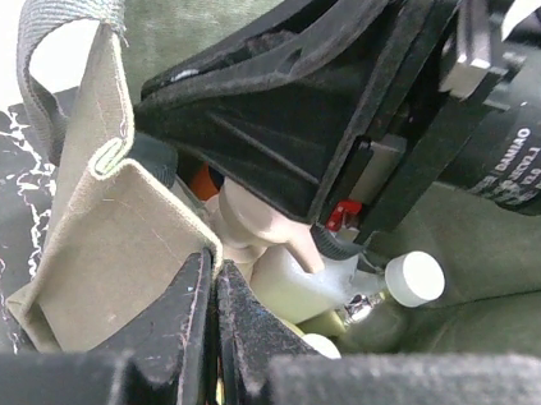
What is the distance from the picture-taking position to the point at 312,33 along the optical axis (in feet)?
0.464

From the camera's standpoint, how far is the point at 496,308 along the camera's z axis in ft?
1.023

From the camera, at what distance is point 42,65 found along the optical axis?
16.54 inches

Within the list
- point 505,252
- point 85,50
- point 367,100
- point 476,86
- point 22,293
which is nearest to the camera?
point 476,86

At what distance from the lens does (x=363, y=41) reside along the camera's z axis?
12.7cm

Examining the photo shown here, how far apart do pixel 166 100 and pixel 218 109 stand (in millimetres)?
21

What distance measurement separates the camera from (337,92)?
0.143 meters

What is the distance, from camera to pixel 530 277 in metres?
0.299

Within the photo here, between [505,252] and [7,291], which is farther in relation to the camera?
[7,291]

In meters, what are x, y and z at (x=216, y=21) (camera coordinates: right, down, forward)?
(-0.023, -0.078, 0.214)

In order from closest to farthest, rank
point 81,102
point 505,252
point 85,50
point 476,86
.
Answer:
point 476,86
point 81,102
point 505,252
point 85,50

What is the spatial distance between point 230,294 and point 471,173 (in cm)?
8.4

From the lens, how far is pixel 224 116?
6.73 inches

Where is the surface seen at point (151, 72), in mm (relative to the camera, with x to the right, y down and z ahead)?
(-53, -58, 219)

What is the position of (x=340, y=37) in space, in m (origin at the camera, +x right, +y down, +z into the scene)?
(0.017, -0.041, 0.125)

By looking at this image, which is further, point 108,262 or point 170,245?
point 108,262

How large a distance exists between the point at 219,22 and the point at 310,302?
16.0 cm

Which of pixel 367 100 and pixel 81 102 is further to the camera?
pixel 81 102

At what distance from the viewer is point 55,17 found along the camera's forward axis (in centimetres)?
13.8

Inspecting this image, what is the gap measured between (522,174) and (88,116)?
0.132 meters

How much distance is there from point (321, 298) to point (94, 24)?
31.3cm

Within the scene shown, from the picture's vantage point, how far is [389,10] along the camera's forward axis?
0.386 feet

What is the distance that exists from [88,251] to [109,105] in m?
0.057
